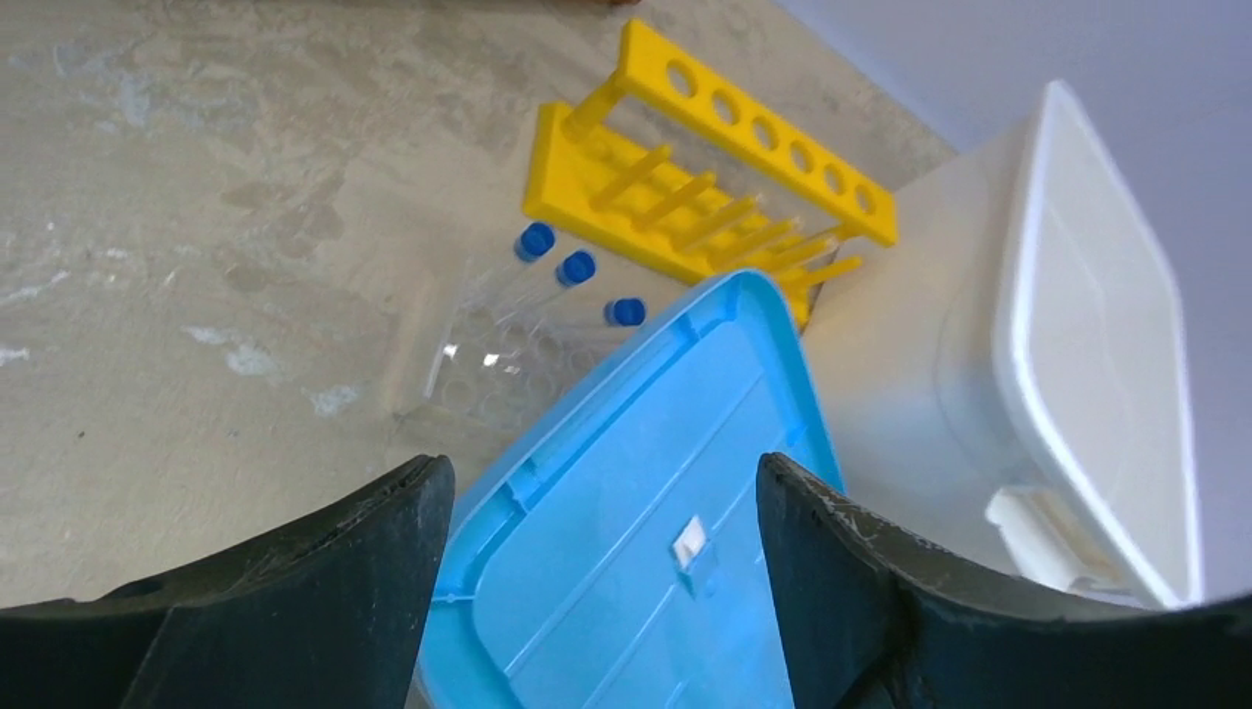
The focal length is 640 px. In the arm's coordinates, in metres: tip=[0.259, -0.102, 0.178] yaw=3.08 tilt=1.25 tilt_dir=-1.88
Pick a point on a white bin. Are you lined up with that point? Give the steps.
White bin: pixel (992, 343)
Where the gripper would land, going straight down: (472, 495)
Gap right in the picture ≈ 0.229 m
Gap up in the picture ≈ 0.083 m
Picture right, in the arm's axes = (cos(yaw), sin(yaw)) = (cos(3.08), sin(3.08)) = (-0.998, 0.062)
Picture up, in the arm's axes = (-sin(yaw), cos(yaw)) = (-0.062, -0.998)
Move = gap right · picture right + gap up · picture up = 0.229 · (-0.998, 0.062) + 0.083 · (-0.062, -0.998) = (-0.234, -0.069) m
New position = tip + move = (0.259, -0.102) + (-0.234, -0.069) = (0.025, -0.171) m
Length of the move = √((-0.234)² + (-0.069)²) = 0.244 m
Lined up (within 0.02 m)? 0.244 ≥ 0.02, so no
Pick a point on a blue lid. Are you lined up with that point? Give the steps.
Blue lid: pixel (601, 606)
Where the gripper would land, going straight down: (472, 495)
Gap right in the picture ≈ 0.066 m
Gap up in the picture ≈ -0.036 m
Picture right, in the arm's axes = (cos(yaw), sin(yaw)) = (cos(3.08), sin(3.08)) = (-0.998, 0.062)
Picture up, in the arm's axes = (-sin(yaw), cos(yaw)) = (-0.062, -0.998)
Move = gap right · picture right + gap up · picture up = 0.066 · (-0.998, 0.062) + (-0.036) · (-0.062, -0.998) = (-0.064, 0.040) m
New position = tip + move = (0.259, -0.102) + (-0.064, 0.040) = (0.195, -0.062) m
Length of the move = √((-0.064)² + 0.040²) = 0.075 m
Lined up (within 0.02 m)? 0.075 ≥ 0.02, so no
